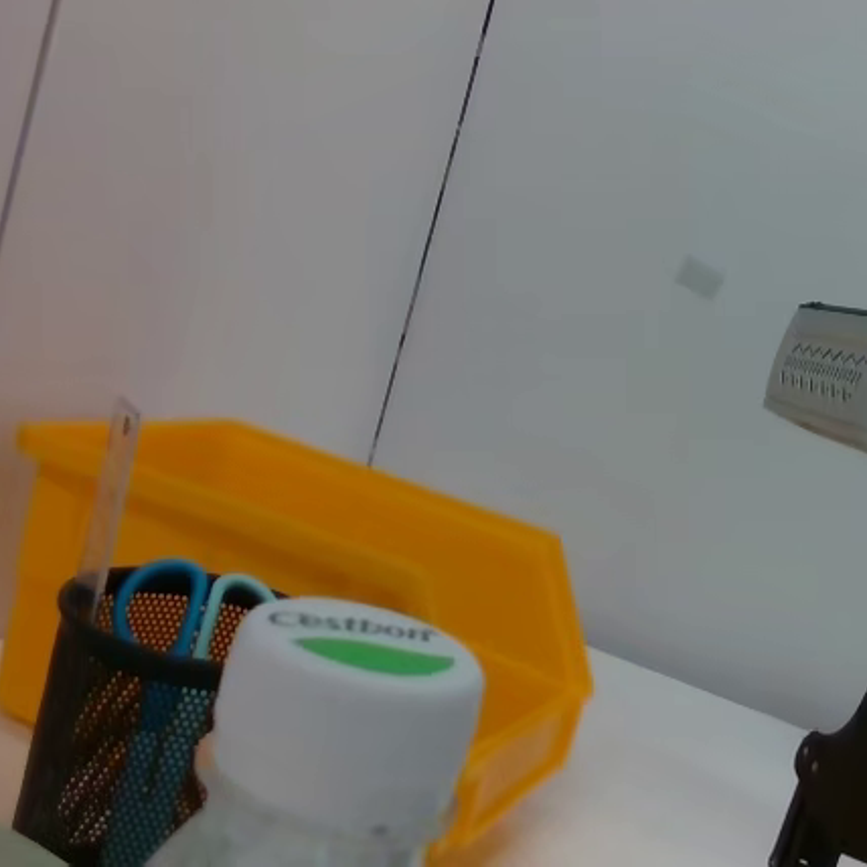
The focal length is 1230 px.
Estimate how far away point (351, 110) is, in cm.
75.6
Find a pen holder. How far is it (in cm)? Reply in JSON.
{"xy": [110, 784], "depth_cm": 35.2}
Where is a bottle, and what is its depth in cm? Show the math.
Pixel: (345, 714)
Endpoints: (215, 720), (453, 799)
Apparent size = √((453 - 215)² + (799 - 720)²) = 251 px
Physical size ≈ 3.0 cm
Depth = focal length · physical size / apparent size = 1230 · 3.0 / 251 = 14.7 cm
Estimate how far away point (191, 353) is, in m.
0.669
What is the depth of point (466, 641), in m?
0.552
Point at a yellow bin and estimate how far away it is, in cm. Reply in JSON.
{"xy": [246, 513], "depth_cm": 44.6}
